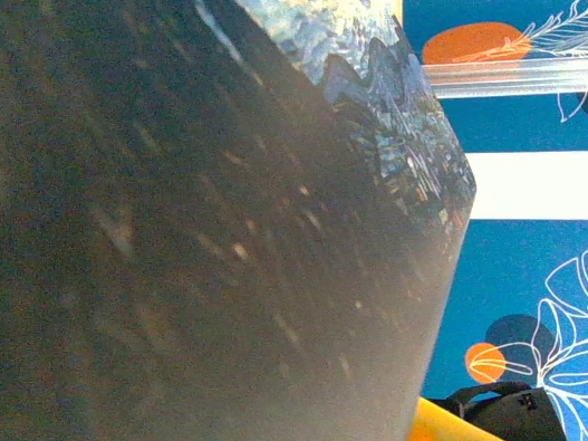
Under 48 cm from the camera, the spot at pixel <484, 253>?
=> No
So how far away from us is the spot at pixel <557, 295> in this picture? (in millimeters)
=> Approximately 651 mm.
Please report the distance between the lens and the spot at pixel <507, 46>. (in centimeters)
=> Around 64.8 cm.
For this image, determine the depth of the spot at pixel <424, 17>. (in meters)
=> Close to 0.599 m.
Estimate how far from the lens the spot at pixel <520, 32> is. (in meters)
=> The depth is 0.617 m.
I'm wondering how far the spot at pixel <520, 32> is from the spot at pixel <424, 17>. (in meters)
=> Approximately 0.147 m.
